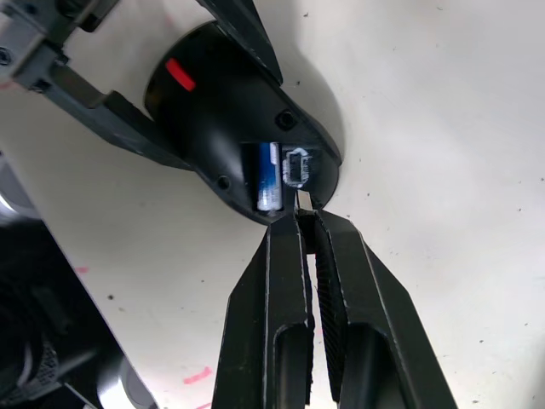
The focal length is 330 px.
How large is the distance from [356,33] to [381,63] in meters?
0.019

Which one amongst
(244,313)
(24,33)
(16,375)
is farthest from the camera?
(16,375)

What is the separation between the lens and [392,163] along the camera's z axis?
17.1cm

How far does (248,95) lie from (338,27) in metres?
0.061

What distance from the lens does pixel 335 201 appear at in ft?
0.583

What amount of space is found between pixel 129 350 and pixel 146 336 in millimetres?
17

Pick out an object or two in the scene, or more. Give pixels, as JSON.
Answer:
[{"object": "receiver", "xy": [303, 200]}]

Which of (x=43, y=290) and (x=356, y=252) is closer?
(x=356, y=252)

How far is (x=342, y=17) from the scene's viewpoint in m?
0.166

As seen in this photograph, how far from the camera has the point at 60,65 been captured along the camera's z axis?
0.132 m

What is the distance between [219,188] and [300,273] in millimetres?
102

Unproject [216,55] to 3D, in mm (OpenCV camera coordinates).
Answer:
(-26, -66, 154)

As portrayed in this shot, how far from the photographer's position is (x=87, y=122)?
0.470ft

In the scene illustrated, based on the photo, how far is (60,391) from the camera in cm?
33.5

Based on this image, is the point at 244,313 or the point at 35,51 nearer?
the point at 244,313

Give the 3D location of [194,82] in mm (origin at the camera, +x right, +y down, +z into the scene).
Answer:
(-37, -55, 157)

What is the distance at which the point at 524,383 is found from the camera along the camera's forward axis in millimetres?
183

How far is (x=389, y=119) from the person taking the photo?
169 millimetres
